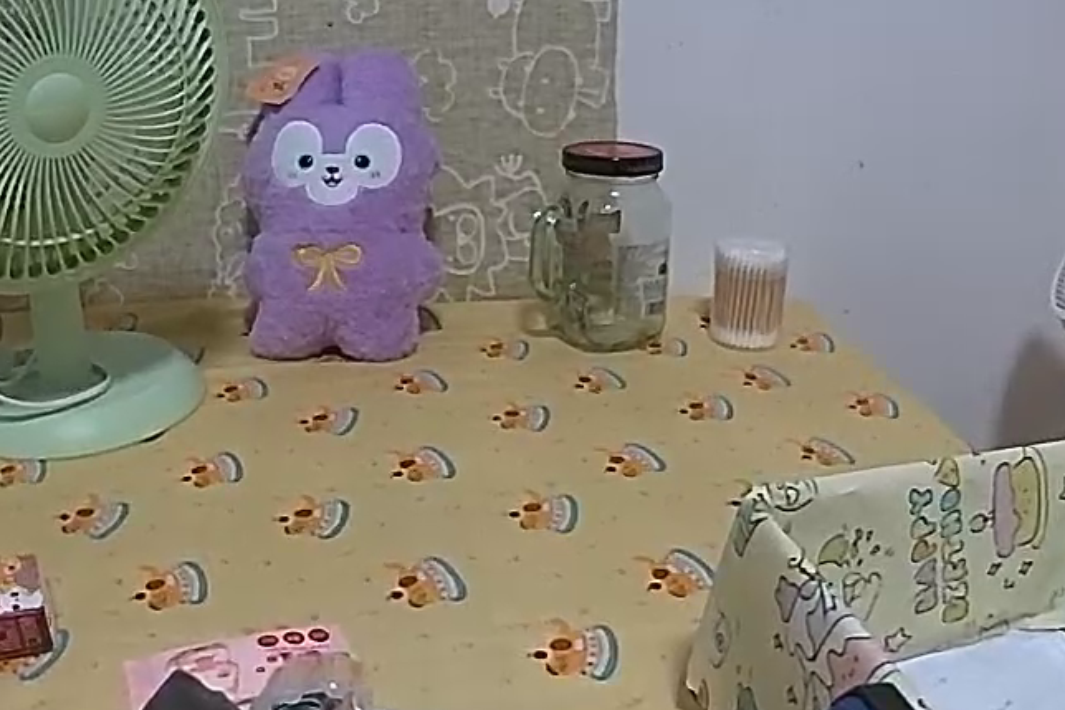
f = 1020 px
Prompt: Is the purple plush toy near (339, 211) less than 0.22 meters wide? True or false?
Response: true

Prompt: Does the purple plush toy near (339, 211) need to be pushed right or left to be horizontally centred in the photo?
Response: right

